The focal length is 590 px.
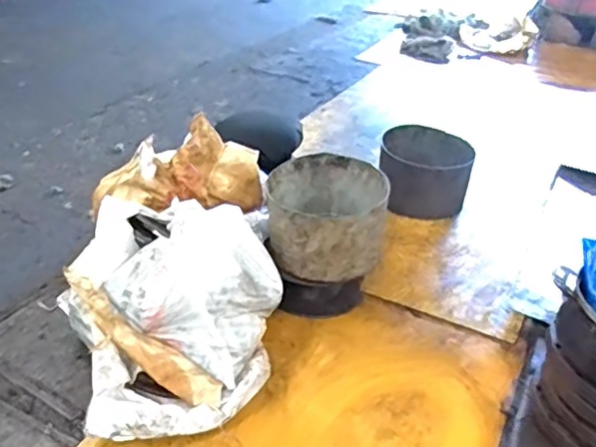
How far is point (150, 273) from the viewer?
1198 millimetres

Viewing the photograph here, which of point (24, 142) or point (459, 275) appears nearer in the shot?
point (459, 275)

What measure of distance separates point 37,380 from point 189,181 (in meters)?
0.535

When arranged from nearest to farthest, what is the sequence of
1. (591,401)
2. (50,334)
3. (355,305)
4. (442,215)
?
(591,401) < (50,334) < (355,305) < (442,215)

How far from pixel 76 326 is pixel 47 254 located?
394mm

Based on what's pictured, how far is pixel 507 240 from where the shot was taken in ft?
5.713

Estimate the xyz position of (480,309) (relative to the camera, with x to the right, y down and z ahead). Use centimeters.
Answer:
(44.2, 20.9, 146.7)

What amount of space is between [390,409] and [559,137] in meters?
1.565

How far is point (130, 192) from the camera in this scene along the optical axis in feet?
4.472

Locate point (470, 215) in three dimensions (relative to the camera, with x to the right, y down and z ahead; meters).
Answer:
(0.531, -0.026, 1.862)

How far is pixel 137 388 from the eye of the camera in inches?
44.81

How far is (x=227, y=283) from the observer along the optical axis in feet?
4.091

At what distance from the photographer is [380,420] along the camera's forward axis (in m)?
1.178

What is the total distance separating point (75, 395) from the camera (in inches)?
45.67

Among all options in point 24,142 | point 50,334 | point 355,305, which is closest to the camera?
point 50,334

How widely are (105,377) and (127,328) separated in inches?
3.98

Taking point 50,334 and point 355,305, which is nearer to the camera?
point 50,334

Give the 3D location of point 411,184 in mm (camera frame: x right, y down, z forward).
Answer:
(326, -113, 1726)

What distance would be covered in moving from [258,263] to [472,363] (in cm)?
51.8

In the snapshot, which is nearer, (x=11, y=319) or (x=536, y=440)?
(x=536, y=440)

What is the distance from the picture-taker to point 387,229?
1.766 m

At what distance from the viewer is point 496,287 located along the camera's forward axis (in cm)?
154.3

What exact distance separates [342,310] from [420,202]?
478mm
